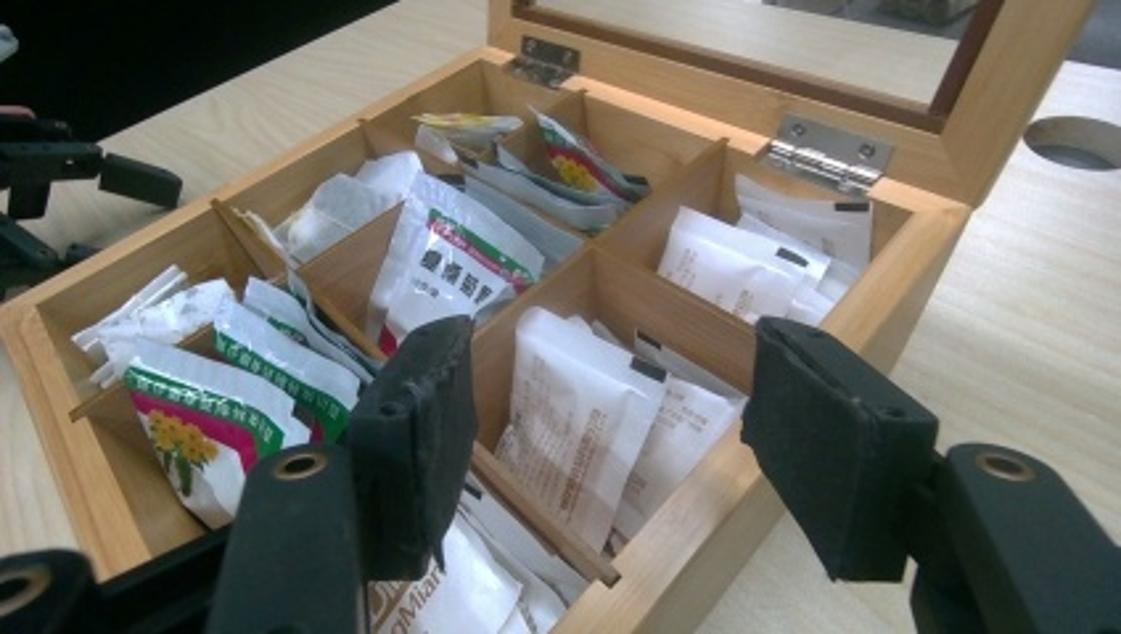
Q1. With columns numbered from the right edge, is the column shift that would bring the hinge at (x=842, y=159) to the centre positive or negative?
[a] positive [b] negative
A1. a

Q2. Which way would a fan aimed from the thin white packet at (x=590, y=389) at the hinge push the air, right or left as seen by the camera?
[a] left [b] right
A2. b

